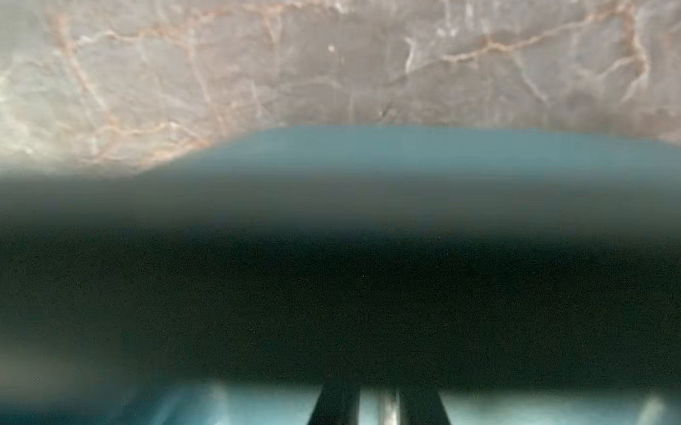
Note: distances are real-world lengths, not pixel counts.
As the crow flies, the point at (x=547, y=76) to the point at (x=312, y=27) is 52mm.
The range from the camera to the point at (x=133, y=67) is 79mm.
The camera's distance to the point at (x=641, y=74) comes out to 61mm.
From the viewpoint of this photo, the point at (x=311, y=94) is 75mm away.
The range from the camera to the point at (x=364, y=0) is 64mm.
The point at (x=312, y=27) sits 69mm from the camera.
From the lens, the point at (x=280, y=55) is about 72mm away.
